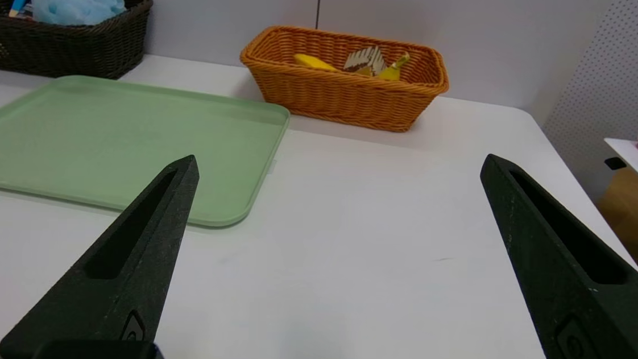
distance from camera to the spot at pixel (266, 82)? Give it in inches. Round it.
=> Somewhere near 21 inches.
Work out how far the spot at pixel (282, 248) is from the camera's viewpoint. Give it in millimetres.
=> Estimated at 348 millimetres.
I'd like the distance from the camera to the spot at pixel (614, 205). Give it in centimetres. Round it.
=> Depth: 172 centimetres.
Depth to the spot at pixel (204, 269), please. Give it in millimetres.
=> It's 317 millimetres away.
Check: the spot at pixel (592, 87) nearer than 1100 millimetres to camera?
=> no
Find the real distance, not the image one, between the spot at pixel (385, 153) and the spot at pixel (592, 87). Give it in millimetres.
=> Around 1293 millimetres.
